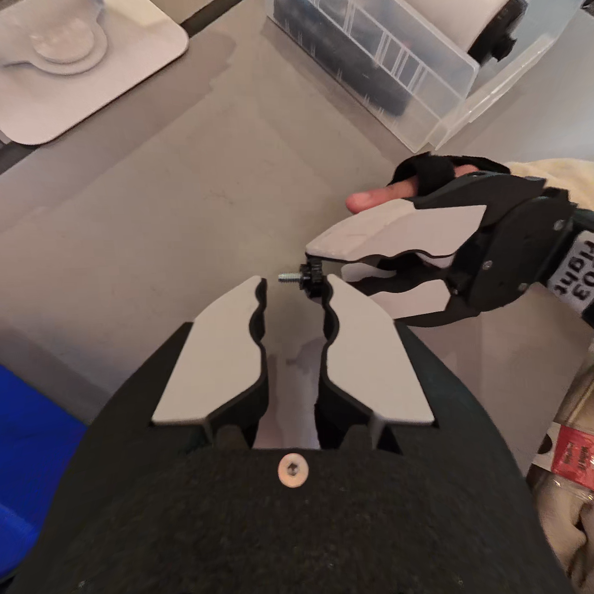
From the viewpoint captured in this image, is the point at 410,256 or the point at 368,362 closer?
the point at 368,362

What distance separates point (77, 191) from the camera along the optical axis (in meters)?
0.251

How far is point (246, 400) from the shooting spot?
2.66 inches

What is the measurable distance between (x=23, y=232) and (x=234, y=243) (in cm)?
19.8

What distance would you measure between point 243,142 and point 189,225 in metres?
0.115

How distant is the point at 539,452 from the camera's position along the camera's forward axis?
268mm

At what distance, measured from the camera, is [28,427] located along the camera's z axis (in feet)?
0.536

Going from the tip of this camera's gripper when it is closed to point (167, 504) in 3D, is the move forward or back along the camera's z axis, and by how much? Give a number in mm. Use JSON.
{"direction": "back", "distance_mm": 99}

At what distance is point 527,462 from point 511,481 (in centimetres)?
28.2

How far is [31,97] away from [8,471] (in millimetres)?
354

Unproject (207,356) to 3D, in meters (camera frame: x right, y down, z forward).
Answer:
(-0.028, 0.019, 0.079)

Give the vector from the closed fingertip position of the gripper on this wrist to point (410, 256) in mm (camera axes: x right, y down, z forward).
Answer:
(77, -17, 22)

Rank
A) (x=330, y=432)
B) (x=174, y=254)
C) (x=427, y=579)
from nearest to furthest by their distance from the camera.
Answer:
(x=427, y=579) < (x=330, y=432) < (x=174, y=254)

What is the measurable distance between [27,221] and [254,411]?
31.8 cm

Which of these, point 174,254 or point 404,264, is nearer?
point 404,264

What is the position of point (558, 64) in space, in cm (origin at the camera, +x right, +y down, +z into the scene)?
(36.5, -32.5, 34.8)

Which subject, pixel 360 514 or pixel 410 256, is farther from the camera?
pixel 410 256

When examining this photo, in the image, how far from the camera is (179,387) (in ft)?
0.227

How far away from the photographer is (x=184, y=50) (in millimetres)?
292

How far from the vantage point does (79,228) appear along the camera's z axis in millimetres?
244

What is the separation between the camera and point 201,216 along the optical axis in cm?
25.8

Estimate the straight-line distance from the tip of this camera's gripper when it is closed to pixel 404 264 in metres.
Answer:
0.078

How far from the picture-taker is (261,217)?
26.4 centimetres

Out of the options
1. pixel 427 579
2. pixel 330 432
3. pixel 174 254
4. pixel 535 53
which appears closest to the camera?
pixel 427 579

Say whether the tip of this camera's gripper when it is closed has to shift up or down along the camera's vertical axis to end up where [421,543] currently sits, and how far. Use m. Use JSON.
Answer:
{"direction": "down", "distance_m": 0.050}

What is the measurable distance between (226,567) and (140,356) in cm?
22.9

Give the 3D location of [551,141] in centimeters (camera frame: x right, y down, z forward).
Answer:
(32.6, -19.9, 31.9)
